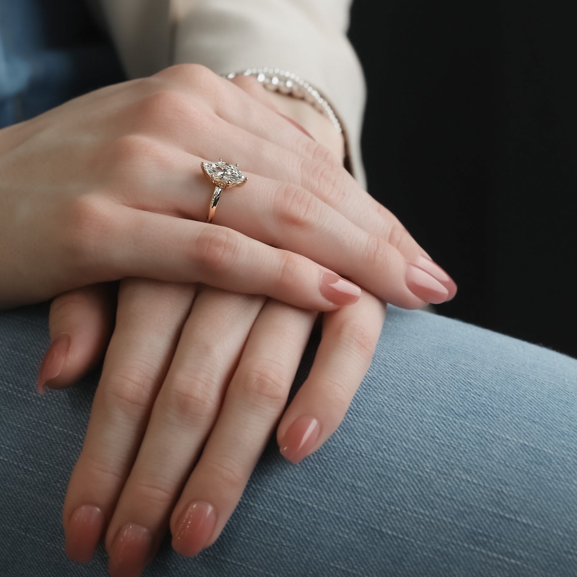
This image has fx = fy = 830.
**Question:** Please tell me the depth of the bracelet near 292,88 as seen from the camera. I need it in millimetres.
**Answer:** Depth: 278 mm.

